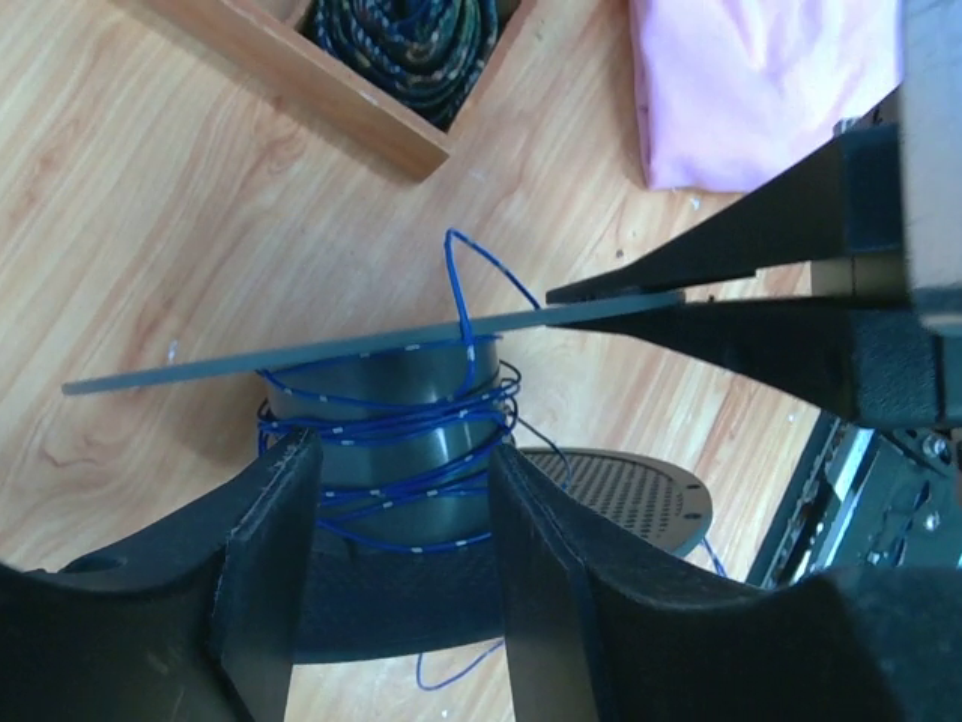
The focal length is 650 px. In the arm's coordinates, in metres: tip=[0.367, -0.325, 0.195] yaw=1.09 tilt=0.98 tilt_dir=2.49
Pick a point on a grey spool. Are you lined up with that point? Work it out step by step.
Grey spool: pixel (409, 376)
Going straight down, the gripper lands at: (365, 442)
Gap right in the picture ≈ 0.012 m
Gap up in the picture ≈ 0.020 m
Picture right, in the arm's axes = (cos(yaw), sin(yaw)) = (cos(1.09), sin(1.09)) = (0.462, 0.887)
Picture up, in the arm's axes = (-sin(yaw), cos(yaw)) = (-0.887, 0.462)
Move = gap right * picture right + gap up * picture up = 0.012 * (0.462, 0.887) + 0.020 * (-0.887, 0.462) = (-0.012, 0.020) m
Target = tip + move = (0.367, -0.325) + (-0.012, 0.020) = (0.355, -0.305) m
Distance to move = sqrt((-0.012)^2 + 0.020^2) = 0.023 m
Lined up (within 0.02 m)? 0.023 >= 0.02, so no
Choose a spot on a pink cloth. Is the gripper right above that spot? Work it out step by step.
Pink cloth: pixel (758, 68)
Going straight down, the gripper lands at: (365, 442)
Gap right in the picture ≈ 0.242 m
Gap up in the picture ≈ 0.213 m
Picture right, in the arm's axes = (cos(yaw), sin(yaw)) = (cos(1.09), sin(1.09)) = (0.462, 0.887)
Picture up, in the arm's axes = (-sin(yaw), cos(yaw)) = (-0.887, 0.462)
Move = gap right * picture right + gap up * picture up = 0.242 * (0.462, 0.887) + 0.213 * (-0.887, 0.462) = (-0.077, 0.313) m
Target = tip + move = (0.367, -0.325) + (-0.077, 0.313) = (0.290, -0.012) m
Distance to move = sqrt((-0.077)^2 + 0.313^2) = 0.322 m
Lined up (within 0.02 m)? 0.322 >= 0.02, so no
